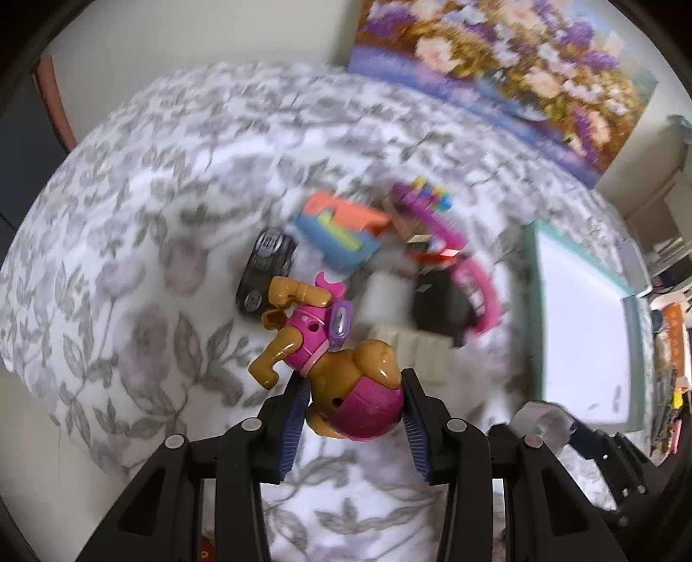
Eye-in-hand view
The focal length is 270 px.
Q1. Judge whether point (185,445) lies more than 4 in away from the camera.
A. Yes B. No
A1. B.

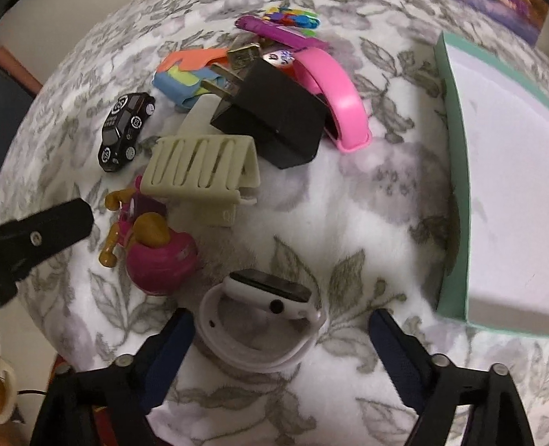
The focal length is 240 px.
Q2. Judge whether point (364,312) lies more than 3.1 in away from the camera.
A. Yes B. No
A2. A.

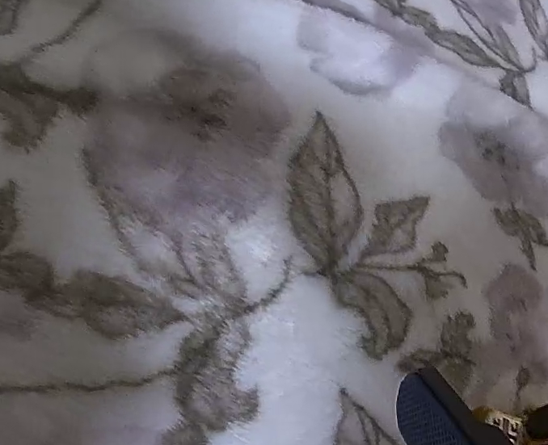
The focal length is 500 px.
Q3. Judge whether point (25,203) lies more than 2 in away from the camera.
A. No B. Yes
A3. B.

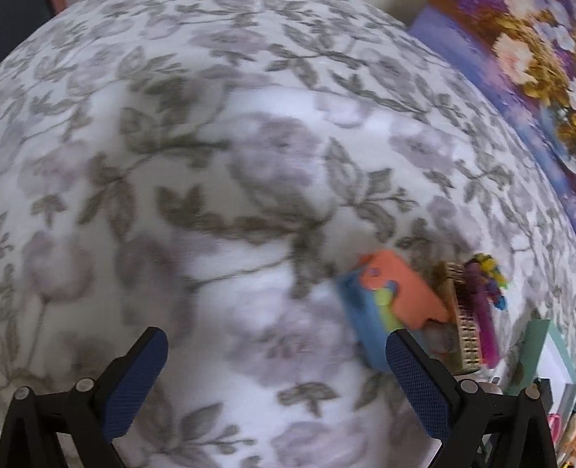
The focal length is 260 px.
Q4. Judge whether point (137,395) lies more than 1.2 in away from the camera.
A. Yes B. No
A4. A.

